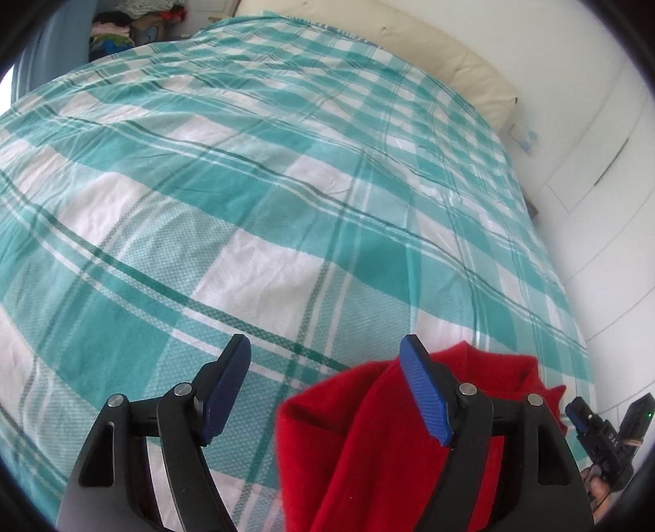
In camera coordinates, the spot at 412,418 has a depth of 142 millimeters.
The spot at 212,425 is at a depth of 62 millimeters.
The depth gap between the spot at 139,240 and the farther spot at 353,105 is 437 millimeters.
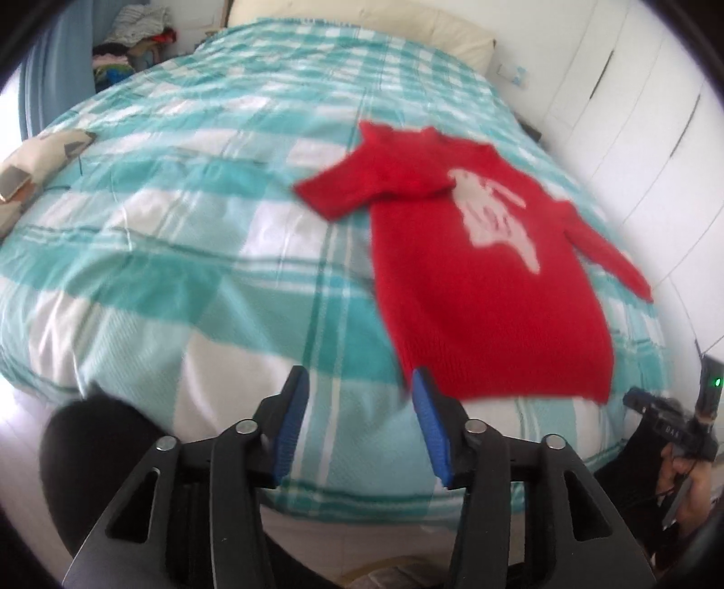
In camera coordinates, the spot at 586,277 has a depth of 332 millimeters.
The spot at 463,287 is at a depth of 247 millimeters.
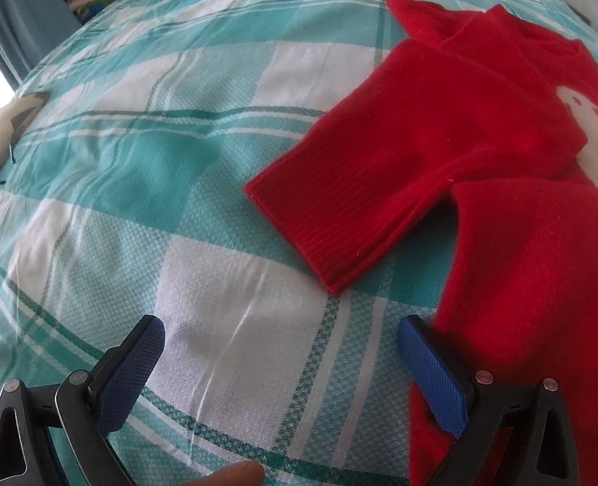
In camera coordinates, the spot at 164,177 has a depth of 137 millimeters.
The spot at 204,97 is at a depth of 165 millimeters.
